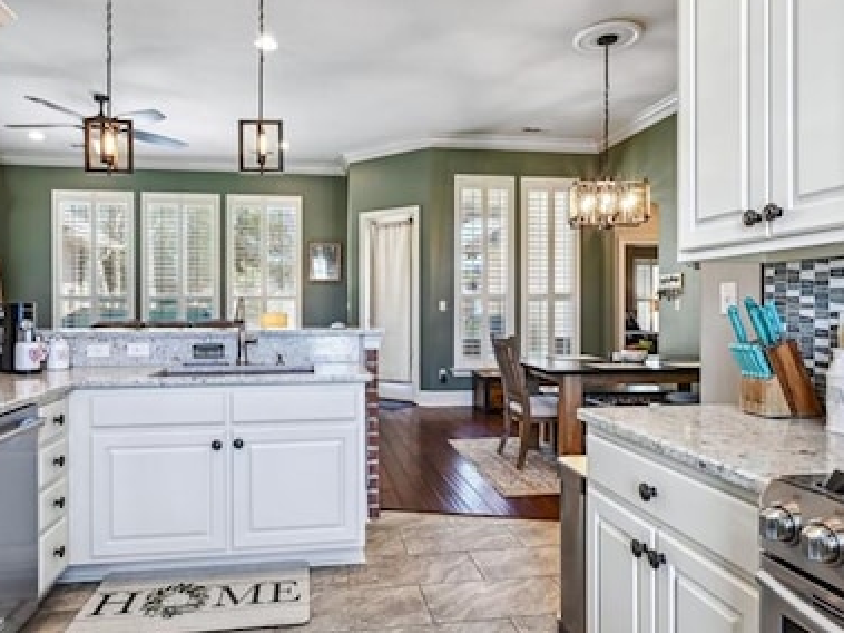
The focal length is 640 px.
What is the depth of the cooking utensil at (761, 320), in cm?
177.6
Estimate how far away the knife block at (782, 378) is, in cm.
176.7
